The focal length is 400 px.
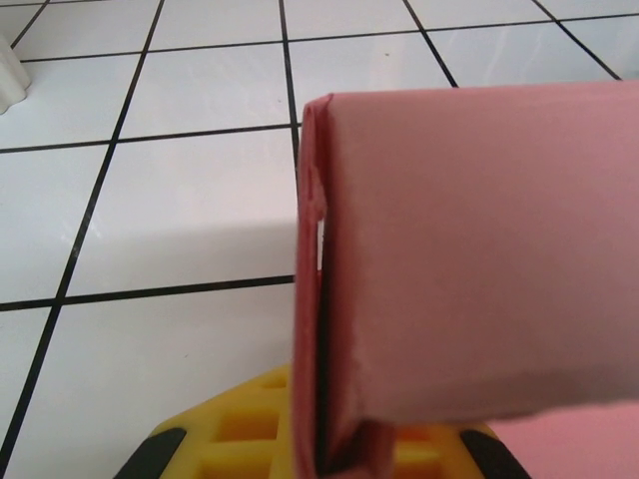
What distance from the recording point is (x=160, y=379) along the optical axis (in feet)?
0.440

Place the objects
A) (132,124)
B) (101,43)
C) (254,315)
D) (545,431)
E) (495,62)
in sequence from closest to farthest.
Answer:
(545,431)
(254,315)
(132,124)
(495,62)
(101,43)

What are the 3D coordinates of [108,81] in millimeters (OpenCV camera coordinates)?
(-135, -104, 253)

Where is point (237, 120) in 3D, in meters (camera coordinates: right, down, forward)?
(-0.046, -0.069, 0.224)

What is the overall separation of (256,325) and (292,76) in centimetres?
17.2

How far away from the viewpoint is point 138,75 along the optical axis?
0.257 meters

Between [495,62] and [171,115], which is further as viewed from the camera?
[495,62]

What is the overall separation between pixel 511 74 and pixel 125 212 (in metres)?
0.237

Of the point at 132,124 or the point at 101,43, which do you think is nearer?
the point at 132,124

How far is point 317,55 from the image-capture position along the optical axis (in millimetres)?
266

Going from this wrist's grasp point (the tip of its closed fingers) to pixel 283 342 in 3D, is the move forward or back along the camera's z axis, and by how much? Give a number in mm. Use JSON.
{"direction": "forward", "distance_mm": 47}

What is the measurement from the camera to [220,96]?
0.785 ft

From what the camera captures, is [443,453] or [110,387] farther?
[110,387]

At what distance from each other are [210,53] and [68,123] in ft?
0.340

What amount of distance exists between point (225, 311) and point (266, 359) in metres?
0.025

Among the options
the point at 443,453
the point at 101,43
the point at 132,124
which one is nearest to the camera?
the point at 443,453

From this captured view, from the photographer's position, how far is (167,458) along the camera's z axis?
5.6 centimetres

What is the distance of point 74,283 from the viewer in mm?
159

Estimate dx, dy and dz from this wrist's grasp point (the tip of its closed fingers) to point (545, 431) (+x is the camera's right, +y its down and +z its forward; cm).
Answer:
(6.9, 2.4, 2.7)

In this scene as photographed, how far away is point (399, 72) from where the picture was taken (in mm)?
250

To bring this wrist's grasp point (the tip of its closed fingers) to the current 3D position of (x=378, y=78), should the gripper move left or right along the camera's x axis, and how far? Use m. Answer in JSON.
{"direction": "right", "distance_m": 0.037}

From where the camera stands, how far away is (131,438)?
0.403ft

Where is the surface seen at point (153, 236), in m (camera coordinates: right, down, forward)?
(-0.072, -0.003, 0.173)

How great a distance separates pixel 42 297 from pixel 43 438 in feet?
0.183

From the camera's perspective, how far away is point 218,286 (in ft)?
0.514

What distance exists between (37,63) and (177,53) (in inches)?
3.79

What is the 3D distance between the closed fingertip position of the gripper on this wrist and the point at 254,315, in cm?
6.0
